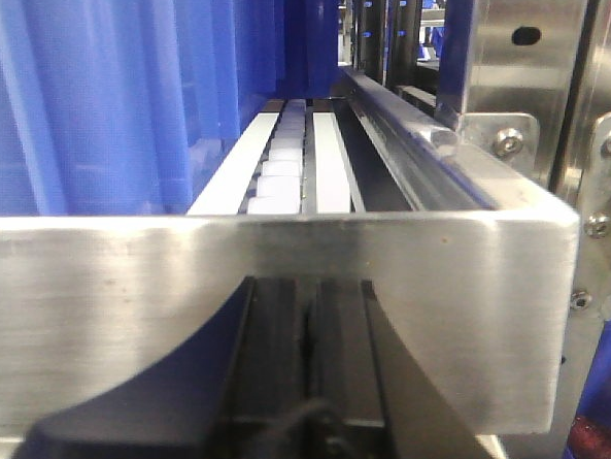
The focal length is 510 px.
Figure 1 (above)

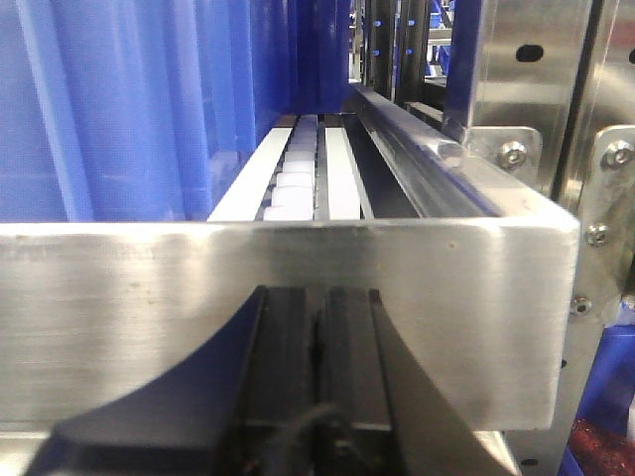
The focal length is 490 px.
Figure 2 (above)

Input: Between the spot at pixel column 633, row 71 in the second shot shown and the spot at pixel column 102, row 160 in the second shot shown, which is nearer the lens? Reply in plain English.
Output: Going with the spot at pixel column 102, row 160 in the second shot shown.
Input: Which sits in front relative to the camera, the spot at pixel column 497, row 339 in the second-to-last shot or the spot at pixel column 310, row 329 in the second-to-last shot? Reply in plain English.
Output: The spot at pixel column 310, row 329 in the second-to-last shot, I think.
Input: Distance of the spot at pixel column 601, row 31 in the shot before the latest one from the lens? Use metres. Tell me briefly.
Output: Estimated at 0.242 m.
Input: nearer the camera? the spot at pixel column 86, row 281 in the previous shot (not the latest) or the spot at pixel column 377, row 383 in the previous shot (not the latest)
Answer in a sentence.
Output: The spot at pixel column 377, row 383 in the previous shot (not the latest) is closer to the camera.
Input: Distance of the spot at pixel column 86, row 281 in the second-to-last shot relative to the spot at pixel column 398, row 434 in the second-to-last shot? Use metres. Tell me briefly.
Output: About 0.107 m.
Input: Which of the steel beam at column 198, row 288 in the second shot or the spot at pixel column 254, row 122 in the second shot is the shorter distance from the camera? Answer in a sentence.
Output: I'd say the steel beam at column 198, row 288 in the second shot.
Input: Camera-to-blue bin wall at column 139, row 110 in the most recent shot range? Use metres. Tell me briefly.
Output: 0.175 m from the camera.
